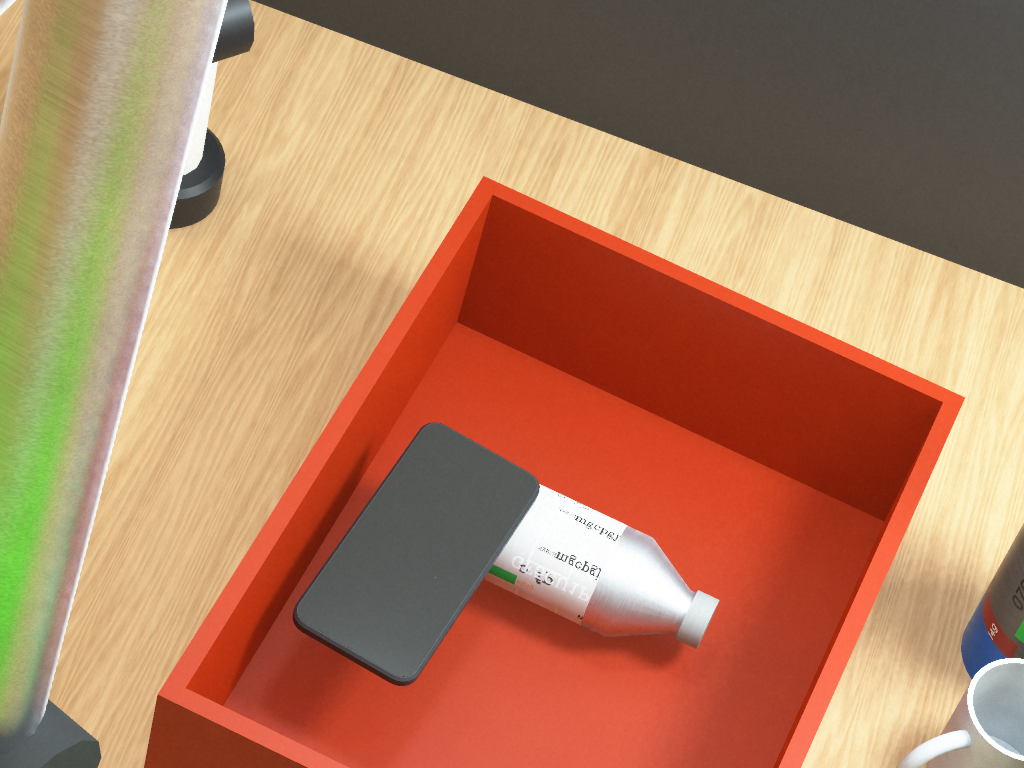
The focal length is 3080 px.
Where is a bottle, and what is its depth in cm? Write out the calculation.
Pixel: (599, 573)
Edges: (514, 532), (708, 624)
Apparent size = sqrt((708 - 514)**2 + (624 - 532)**2) = 215 px
Actual size ~ 11.8 cm
Depth = focal length * actual size / apparent size = 3080 * 11.8 / 215 = 169.0 cm
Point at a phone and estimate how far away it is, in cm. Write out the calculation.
Pixel: (416, 554)
Edges: (359, 514), (474, 591)
Apparent size = sqrt((474 - 359)**2 + (591 - 514)**2) = 138 px
Actual size ~ 7.6 cm
Depth = focal length * actual size / apparent size = 3080 * 7.6 / 138 = 169.6 cm
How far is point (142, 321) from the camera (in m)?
1.172
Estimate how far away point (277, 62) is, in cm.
194.8
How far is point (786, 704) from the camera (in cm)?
171.9
